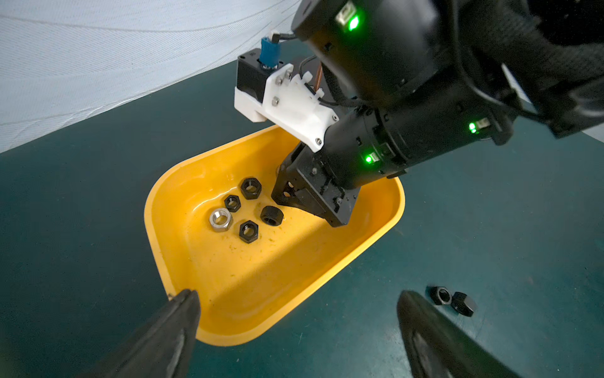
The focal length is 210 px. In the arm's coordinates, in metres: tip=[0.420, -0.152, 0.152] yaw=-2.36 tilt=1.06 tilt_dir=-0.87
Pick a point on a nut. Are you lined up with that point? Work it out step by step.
Nut: pixel (248, 229)
Spot straight below the gripper: (284, 315)
Offset right in the image ≈ -0.041 m
Offset up in the image ≈ 0.085 m
Image right, in the arm's axes = (cos(yaw), sin(yaw)) = (cos(-2.36), sin(-2.36)) = (-0.710, -0.704)
Image up, in the arm's axes = (-sin(yaw), cos(yaw)) = (0.704, -0.710)
Move = offset right × image right + offset up × image up = -0.041 × (-0.710, -0.704) + 0.085 × (0.704, -0.710) = (0.089, -0.031) m
Goal = tip + move = (0.420, -0.152) + (0.089, -0.031) = (0.509, -0.183) m
Distance to move = √(0.089² + (-0.031)²) = 0.094 m
Lined up (within 0.02 m)? 0.094 ≥ 0.02, so no
